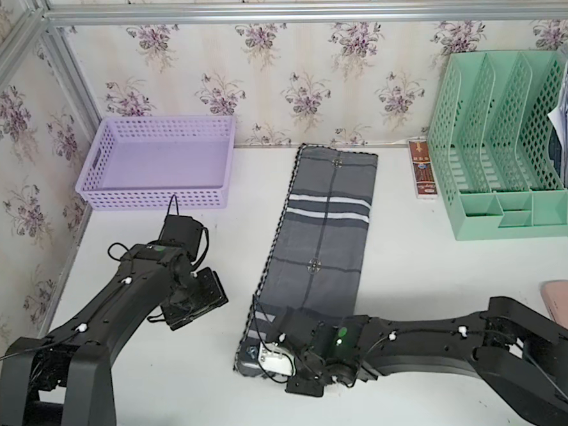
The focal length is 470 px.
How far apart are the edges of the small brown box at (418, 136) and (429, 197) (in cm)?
19.2
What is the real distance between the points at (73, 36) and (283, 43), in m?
0.46
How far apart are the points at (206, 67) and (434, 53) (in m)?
0.53
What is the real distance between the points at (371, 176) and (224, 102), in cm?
41.2
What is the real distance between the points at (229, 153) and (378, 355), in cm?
66.7
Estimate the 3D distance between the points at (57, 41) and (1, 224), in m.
0.40
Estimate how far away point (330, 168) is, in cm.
118.3
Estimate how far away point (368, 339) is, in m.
0.61
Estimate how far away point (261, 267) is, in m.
1.00
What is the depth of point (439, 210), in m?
1.11
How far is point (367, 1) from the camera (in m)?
0.98
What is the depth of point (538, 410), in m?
0.47
